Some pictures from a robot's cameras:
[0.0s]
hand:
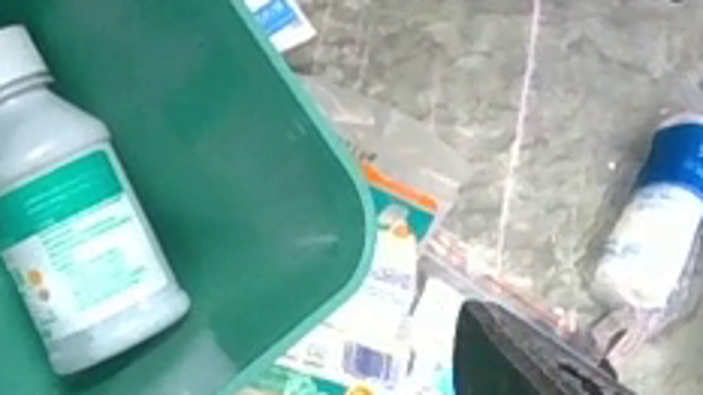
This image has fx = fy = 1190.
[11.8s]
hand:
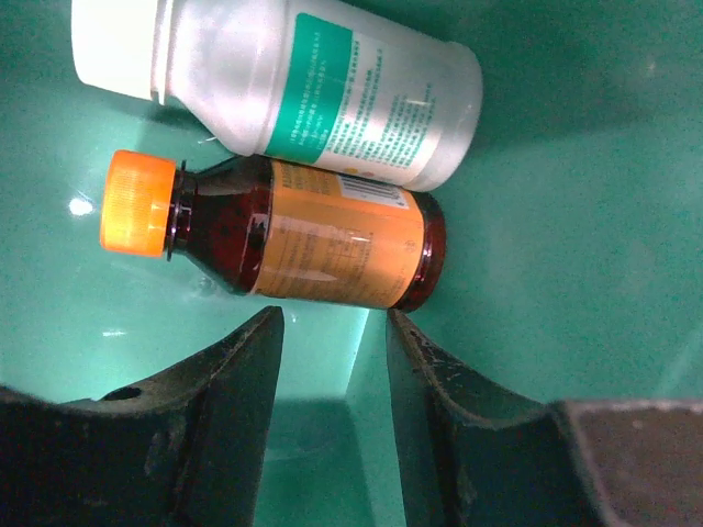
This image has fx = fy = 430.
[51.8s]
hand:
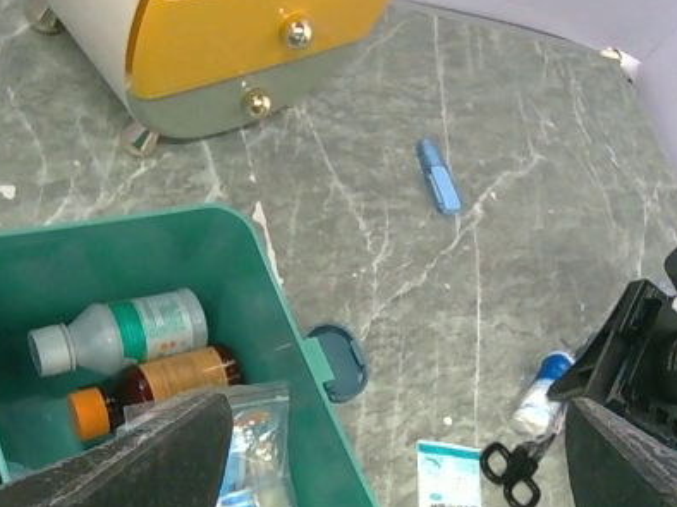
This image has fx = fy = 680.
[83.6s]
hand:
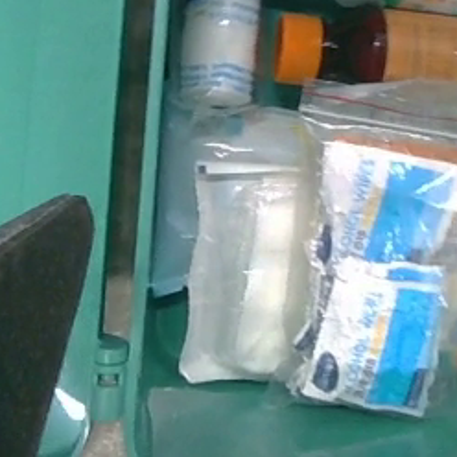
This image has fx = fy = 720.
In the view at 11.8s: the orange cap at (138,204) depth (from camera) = 11 cm
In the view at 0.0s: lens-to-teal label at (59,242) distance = 33 cm
